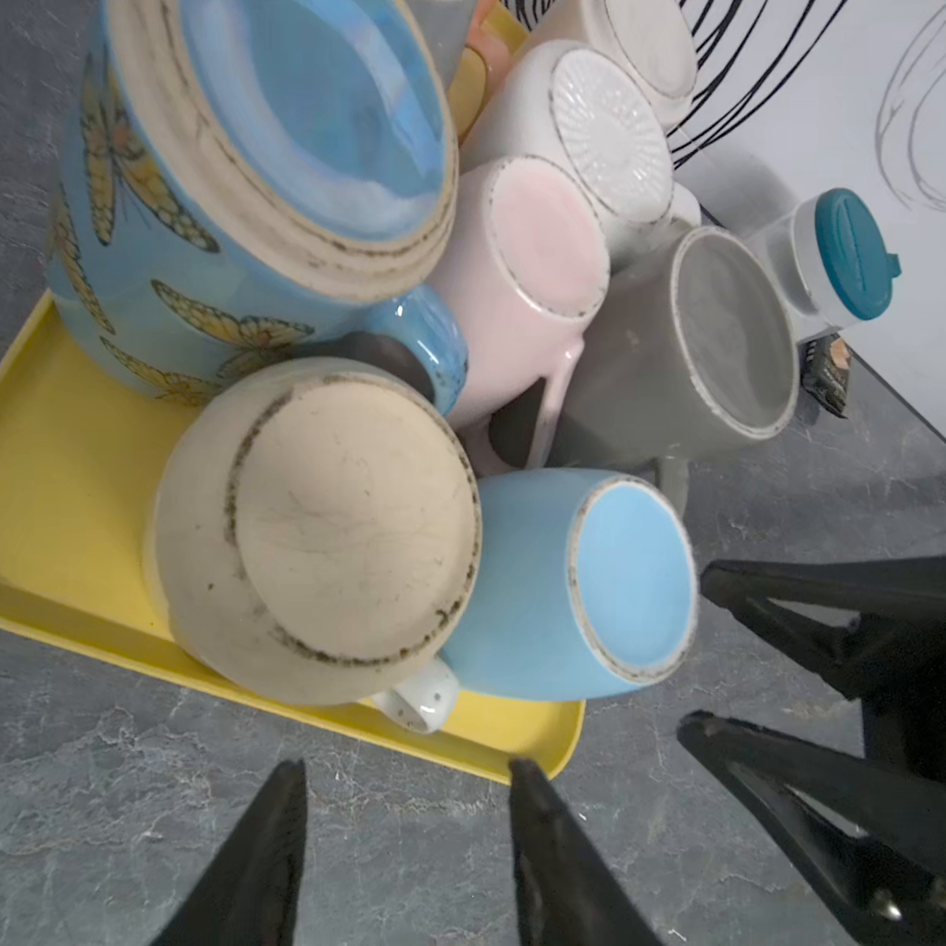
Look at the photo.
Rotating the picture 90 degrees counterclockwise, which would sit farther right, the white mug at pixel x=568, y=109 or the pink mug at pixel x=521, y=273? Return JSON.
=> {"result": "the pink mug"}
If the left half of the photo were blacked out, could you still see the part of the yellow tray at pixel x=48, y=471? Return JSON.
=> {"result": "no"}
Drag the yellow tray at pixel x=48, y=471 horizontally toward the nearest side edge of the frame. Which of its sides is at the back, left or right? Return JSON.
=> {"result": "right"}
